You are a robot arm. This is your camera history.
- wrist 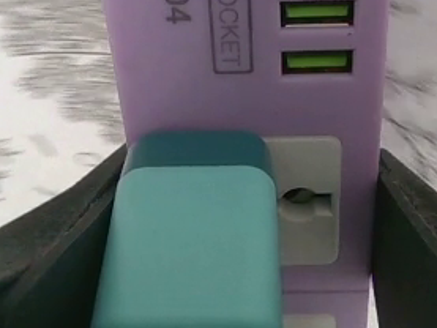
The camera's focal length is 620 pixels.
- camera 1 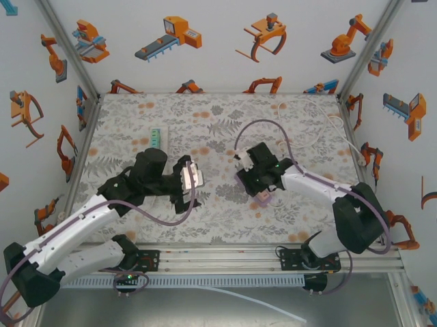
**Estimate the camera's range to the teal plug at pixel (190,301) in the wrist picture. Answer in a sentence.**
I'd estimate 9.0 cm.

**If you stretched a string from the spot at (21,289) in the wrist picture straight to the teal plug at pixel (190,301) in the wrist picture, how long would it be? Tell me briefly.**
Roughly 2.5 cm in a straight line.

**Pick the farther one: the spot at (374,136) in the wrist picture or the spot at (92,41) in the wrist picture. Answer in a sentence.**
The spot at (92,41) in the wrist picture sits farther back.

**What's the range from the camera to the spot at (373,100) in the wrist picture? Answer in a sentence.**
Its depth is about 11.0 cm.

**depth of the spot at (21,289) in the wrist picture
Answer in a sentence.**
I'd say 7.3 cm.

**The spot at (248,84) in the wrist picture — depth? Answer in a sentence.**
It's roughly 11.0 cm from the lens.

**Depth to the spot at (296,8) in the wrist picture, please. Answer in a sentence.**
That's 10.2 cm.

